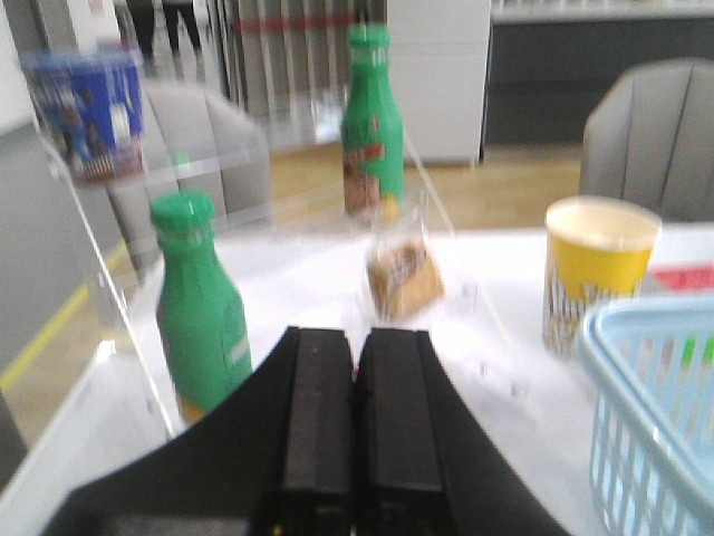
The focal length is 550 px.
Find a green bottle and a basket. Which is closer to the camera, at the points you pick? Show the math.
Green bottle: at (199, 313), depth ≈ 40.0 cm
Basket: at (645, 348), depth ≈ 46.4 cm
Comparison: 40.0 < 46.4
Answer: green bottle
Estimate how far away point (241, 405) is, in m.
0.09
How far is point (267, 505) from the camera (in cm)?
6.7
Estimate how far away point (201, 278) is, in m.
0.40
